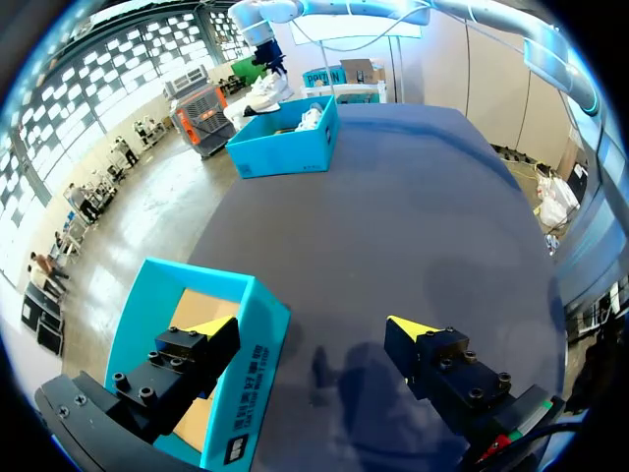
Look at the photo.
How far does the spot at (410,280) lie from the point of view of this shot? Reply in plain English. Its depth is about 0.34m.
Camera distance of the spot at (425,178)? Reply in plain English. 0.49m, roughly.
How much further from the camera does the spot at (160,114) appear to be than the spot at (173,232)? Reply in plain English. 3.30m more distance.
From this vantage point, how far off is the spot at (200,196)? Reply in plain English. Looks like 2.27m.
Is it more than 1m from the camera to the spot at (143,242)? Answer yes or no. Yes.
